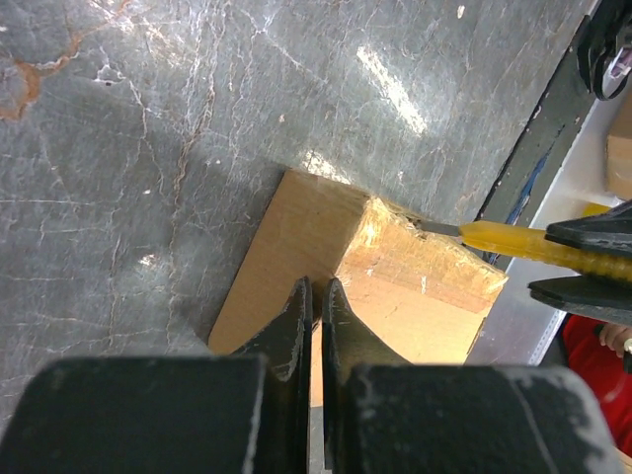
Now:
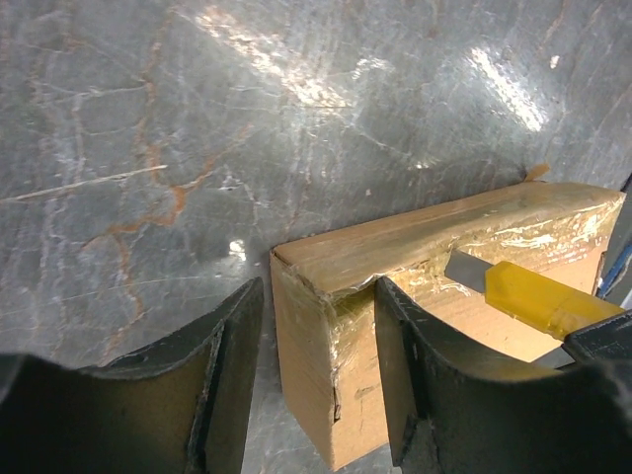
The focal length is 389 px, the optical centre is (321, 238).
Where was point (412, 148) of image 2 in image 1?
[329, 75]
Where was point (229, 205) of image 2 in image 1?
[107, 106]
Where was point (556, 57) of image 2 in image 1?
[462, 7]
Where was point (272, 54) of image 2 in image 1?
out of view
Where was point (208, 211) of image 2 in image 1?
[77, 110]
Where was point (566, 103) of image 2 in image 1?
[469, 58]
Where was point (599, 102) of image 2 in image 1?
[495, 65]
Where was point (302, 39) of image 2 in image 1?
out of view
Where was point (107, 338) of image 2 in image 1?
out of view
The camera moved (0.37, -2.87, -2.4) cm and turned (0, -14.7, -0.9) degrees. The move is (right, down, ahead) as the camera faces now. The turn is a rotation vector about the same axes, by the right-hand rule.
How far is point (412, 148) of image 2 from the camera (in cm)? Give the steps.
Same point in image 1: (329, 75)
Lens distortion: small
With the camera's turn undone = (329, 75) rotated by (0, 14.7, 0.9) degrees = (434, 69)
Parallax in y = 69 − 148 = -79 px
Pixels from centre = 69 − 238 = -169 px
Depth = (focal length × move down − pixels from centre × move ahead) ÷ parallax = (389 × (-2.87) − (-169) × (-2.4)) ÷ (-79) = (-1116.43 − 405.6) ÷ (-79) = -1522.03 ÷ (-79) = 19.3 cm
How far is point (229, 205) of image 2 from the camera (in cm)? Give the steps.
Same point in image 1: (107, 106)
Lens distortion: small
With the camera's turn undone = (107, 106) rotated by (0, 14.7, 0.9) degrees = (225, 116)
Parallax in y = 116 − 205 = -89 px
Pixels from centre = 116 − 238 = -122 px
Depth = (focal length × move down − pixels from centre × move ahead) ÷ parallax = (389 × (-2.87) − (-122) × (-2.4)) ÷ (-89) = (-1116.43 − 292.8) ÷ (-89) = -1409.23 ÷ (-89) = 15.8 cm
